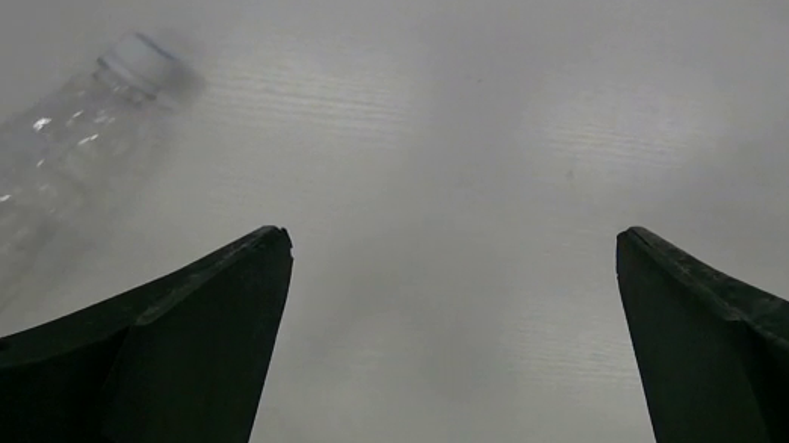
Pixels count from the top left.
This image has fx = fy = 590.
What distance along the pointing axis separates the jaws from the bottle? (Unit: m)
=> 0.135 metres.
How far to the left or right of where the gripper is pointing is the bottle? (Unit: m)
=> Should be 0.225 metres left.
